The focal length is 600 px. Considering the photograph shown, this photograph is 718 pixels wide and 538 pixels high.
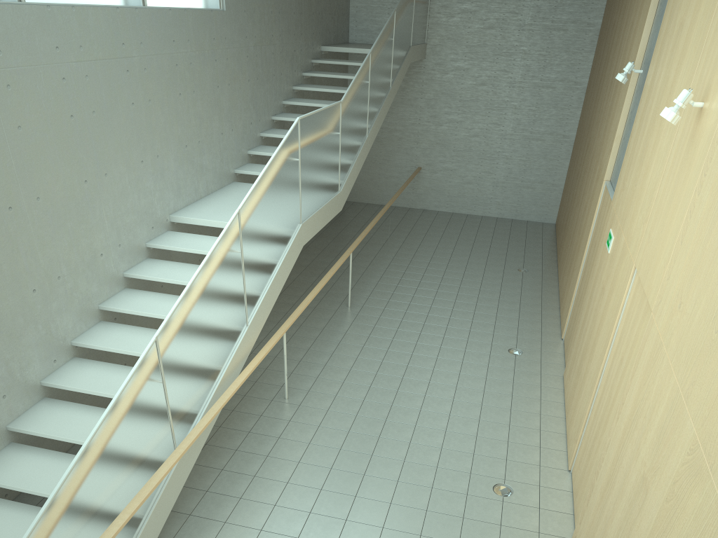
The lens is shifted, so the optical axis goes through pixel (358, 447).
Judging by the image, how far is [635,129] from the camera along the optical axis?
18.2 feet

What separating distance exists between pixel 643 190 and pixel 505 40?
8.58 m

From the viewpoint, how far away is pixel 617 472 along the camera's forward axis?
395 cm

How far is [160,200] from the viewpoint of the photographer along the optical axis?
21.3 ft

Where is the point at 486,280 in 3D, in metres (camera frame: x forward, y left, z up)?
(9.87, -2.11, 2.76)

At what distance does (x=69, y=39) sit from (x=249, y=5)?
3.81 meters

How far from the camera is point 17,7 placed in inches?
169

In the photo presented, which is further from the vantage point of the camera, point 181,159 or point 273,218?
point 181,159

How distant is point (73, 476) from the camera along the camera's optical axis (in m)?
3.42

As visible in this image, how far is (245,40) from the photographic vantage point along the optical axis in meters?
7.70

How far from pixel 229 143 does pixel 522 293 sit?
486 centimetres

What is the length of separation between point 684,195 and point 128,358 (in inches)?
209

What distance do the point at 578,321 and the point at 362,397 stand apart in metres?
2.80

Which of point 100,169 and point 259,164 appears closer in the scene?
point 100,169

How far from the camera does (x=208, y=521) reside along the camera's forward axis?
5.02 metres

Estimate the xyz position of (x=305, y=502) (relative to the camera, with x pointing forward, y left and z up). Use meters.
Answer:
(5.26, 0.47, -0.49)

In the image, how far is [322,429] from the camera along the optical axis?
243 inches

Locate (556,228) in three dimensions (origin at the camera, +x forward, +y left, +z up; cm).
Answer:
(1237, -410, 455)

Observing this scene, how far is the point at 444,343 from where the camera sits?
26.0ft

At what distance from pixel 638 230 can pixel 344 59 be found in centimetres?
963

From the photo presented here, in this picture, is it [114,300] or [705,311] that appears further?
[114,300]

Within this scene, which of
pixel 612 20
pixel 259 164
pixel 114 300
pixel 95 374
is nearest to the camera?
pixel 95 374

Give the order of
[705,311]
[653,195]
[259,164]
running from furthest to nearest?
[259,164] → [653,195] → [705,311]
